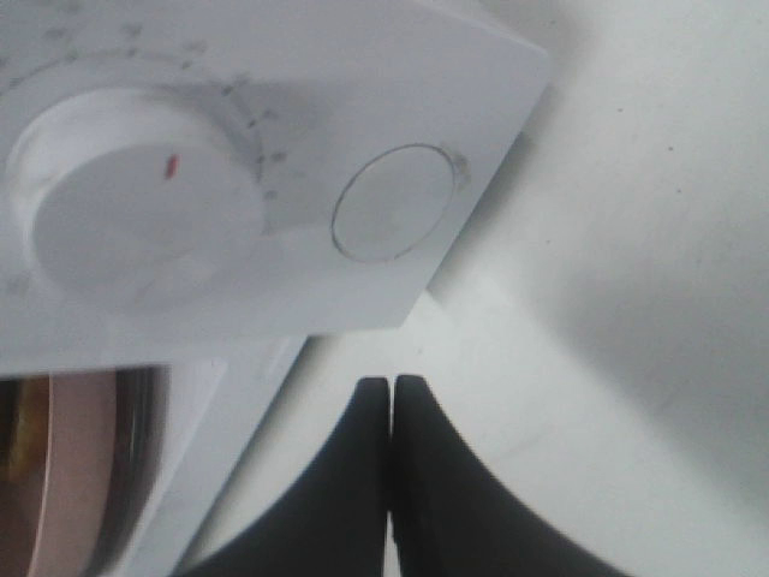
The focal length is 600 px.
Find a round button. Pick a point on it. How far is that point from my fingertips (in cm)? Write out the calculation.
Where the fingertips would meet: pixel (386, 421), depth ≈ 12.0 cm
Round button: pixel (391, 207), depth ≈ 14.6 cm
Forward = object depth - fingertip depth = 14.6 - 12.0 = 2.6 cm
Right of the fingertips ≈ 0.1 cm
Down from the fingertips ≈ -4.5 cm
Straight-line distance = √(forward² + right² + down²) = √(2.6² + 0.1² + (-4.5)²) = 5.2 cm
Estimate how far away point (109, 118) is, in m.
0.09
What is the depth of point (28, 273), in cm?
10.8
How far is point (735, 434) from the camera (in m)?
0.13
